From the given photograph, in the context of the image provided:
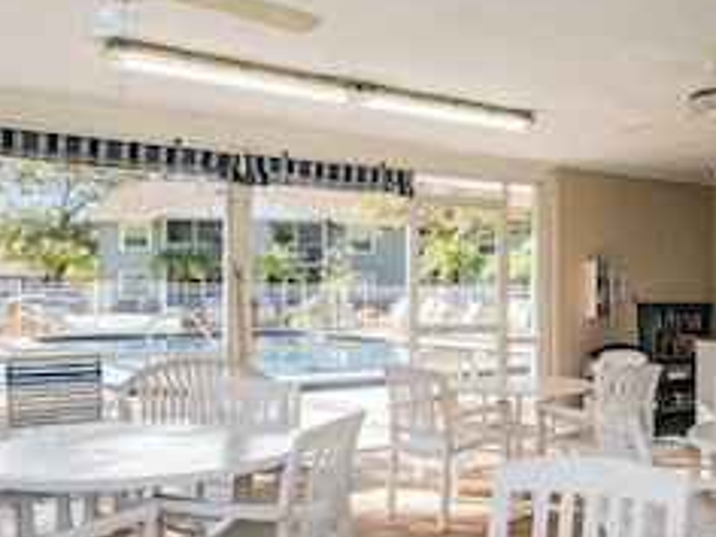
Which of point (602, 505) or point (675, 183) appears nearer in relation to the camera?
point (602, 505)

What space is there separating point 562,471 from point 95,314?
15.5 ft

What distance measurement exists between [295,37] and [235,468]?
219cm

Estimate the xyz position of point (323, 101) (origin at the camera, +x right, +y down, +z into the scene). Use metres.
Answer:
(-0.14, -0.95, 5.05)

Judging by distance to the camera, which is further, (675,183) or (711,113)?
(675,183)

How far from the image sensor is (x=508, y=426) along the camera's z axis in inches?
196

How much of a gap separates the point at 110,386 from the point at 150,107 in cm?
177

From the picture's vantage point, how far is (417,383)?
4.74 meters

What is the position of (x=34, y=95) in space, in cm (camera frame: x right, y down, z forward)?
(-180, -100, 559)

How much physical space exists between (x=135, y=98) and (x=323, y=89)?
146cm

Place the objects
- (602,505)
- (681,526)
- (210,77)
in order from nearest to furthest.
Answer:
(681,526) → (602,505) → (210,77)

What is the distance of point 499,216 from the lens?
23.1ft

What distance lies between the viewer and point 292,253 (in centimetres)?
631

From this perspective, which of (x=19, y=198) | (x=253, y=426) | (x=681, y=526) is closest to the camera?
(x=681, y=526)

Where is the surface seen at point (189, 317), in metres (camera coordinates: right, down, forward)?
(-1.07, 0.35, 6.12)

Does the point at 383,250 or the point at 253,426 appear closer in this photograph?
the point at 253,426

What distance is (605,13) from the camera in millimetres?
3442

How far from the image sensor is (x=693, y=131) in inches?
224

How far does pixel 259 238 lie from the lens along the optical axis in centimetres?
615

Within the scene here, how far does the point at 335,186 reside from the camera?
6.27 meters

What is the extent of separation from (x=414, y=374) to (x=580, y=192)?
10.7 ft

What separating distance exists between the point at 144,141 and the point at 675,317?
4.69m

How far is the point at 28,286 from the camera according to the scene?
5926 millimetres
